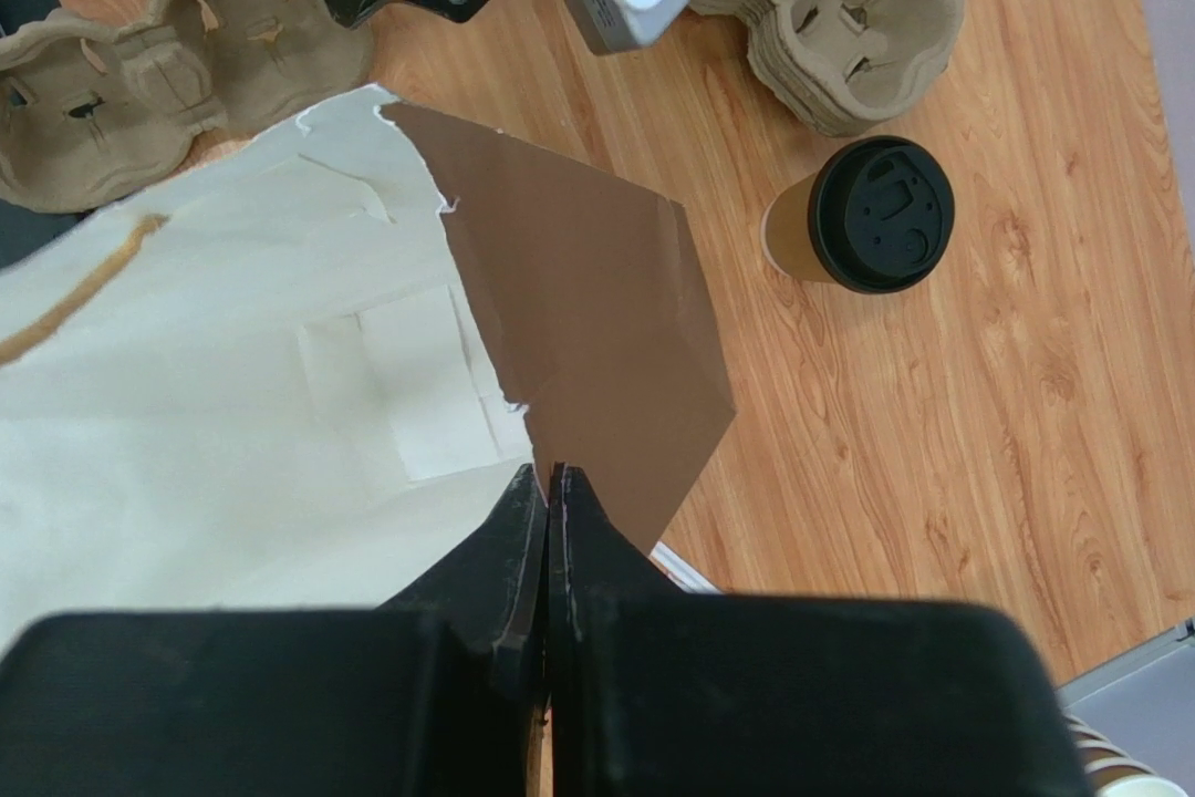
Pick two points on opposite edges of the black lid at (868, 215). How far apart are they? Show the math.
Actual size ≈ 8.4 cm
Edges: (808, 215), (953, 215)
Apparent size = 953 - 808 = 145 px
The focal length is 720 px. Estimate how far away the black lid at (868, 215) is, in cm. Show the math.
Distance from the camera = focal length × actual size / apparent size = 720 × 8.4 / 145 = 41.7 cm
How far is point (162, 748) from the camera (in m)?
0.030
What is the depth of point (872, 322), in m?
0.513
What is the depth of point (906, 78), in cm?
41.6
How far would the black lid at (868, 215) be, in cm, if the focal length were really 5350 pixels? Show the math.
Distance from the camera = focal length × actual size / apparent size = 5350 × 8.4 / 145 = 309.9 cm
